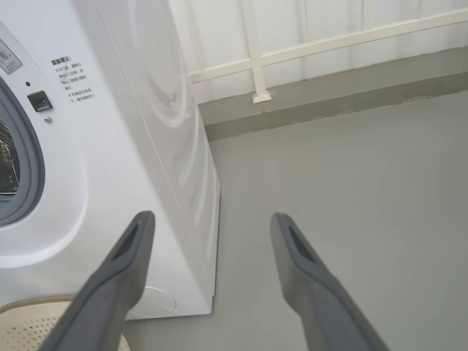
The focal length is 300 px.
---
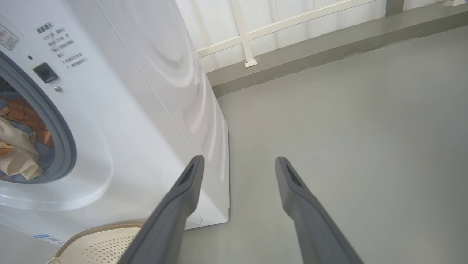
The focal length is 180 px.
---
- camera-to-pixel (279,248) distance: 389 mm.
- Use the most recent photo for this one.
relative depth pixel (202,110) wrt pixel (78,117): 230 mm.
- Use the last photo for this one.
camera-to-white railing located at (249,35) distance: 966 mm.
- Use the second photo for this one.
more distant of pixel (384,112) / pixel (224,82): Pixel (224,82).
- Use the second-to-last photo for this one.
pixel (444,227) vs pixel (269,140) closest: Pixel (444,227).
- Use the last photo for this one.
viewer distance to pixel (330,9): 890 mm.
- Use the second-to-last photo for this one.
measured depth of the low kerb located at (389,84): 1036 mm.
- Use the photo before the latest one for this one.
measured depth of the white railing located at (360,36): 1066 mm.
